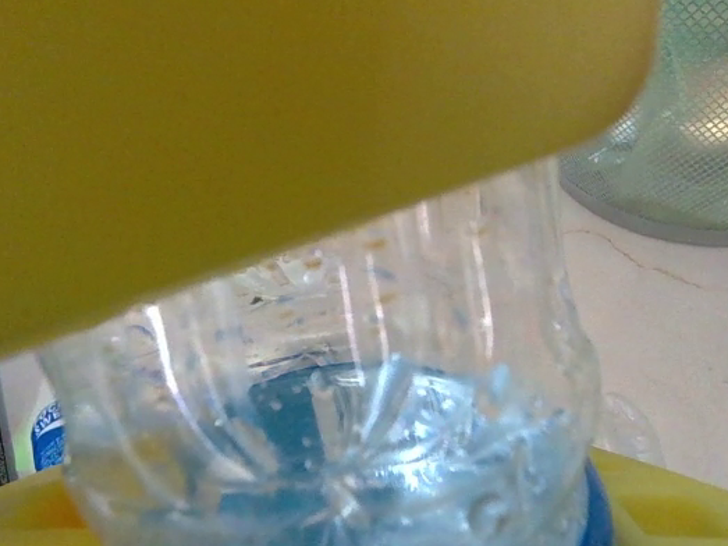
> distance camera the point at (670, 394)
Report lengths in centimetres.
Roughly 27.0 cm from the viewpoint.
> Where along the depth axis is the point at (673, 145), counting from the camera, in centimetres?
24.0 cm, roughly.
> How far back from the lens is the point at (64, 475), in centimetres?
Its depth is about 7.5 cm.
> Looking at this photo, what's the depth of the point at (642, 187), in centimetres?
It's about 27.9 cm away.
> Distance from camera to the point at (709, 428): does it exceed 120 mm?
Yes
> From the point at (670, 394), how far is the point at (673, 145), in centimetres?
approx 12.2 cm
